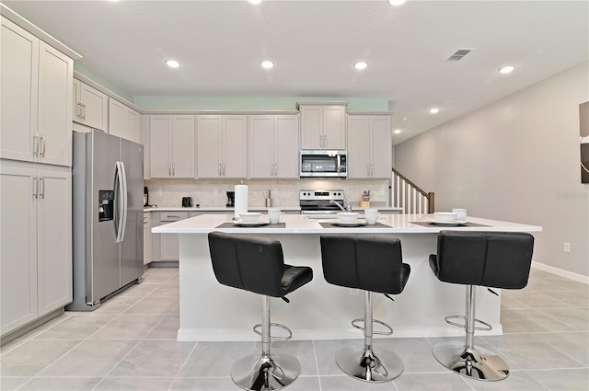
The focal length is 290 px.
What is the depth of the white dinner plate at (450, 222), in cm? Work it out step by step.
Edges: (429, 223), (465, 223)
Actual size ~ 26.1 cm
Size in pixels = 465 - 429 = 36 px
Distance = focal length * actual size / size in pixels = 290 * 26.1 / 36 = 210.2 cm
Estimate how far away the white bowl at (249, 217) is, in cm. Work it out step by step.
Edges: (239, 216), (260, 216)
Actual size ~ 15.2 cm
Size in pixels = 260 - 239 = 21 px
Distance = focal length * actual size / size in pixels = 290 * 15.2 / 21 = 209.9 cm
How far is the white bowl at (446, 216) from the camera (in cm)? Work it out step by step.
Edges: (433, 215), (457, 217)
Actual size ~ 17.2 cm
Size in pixels = sqrt((457 - 433)**2 + (217 - 215)**2) = 24 px
Distance = focal length * actual size / size in pixels = 290 * 17.2 / 24 = 207.8 cm
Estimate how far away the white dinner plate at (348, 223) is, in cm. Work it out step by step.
Edges: (332, 224), (366, 223)
Actual size ~ 24.5 cm
Size in pixels = sqrt((366 - 332)**2 + (224 - 223)**2) = 34 px
Distance = focal length * actual size / size in pixels = 290 * 24.5 / 34 = 209.0 cm
